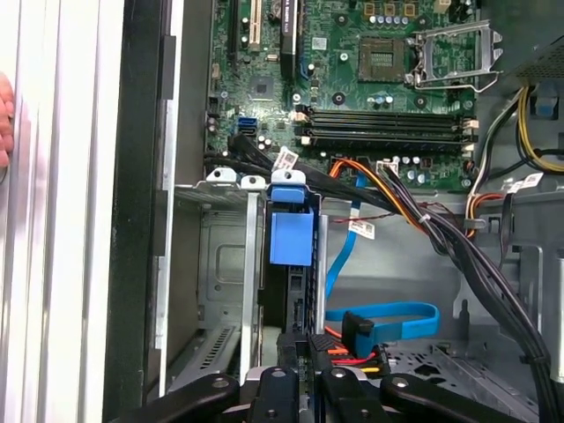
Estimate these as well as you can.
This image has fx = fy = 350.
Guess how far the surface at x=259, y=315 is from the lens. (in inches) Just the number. 7.2
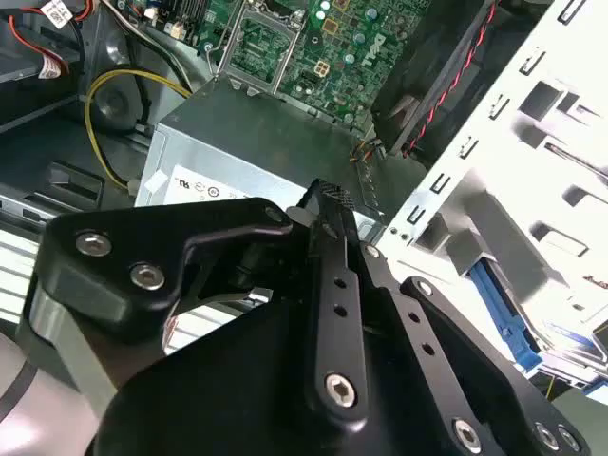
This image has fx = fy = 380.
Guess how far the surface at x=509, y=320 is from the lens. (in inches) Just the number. 12.5
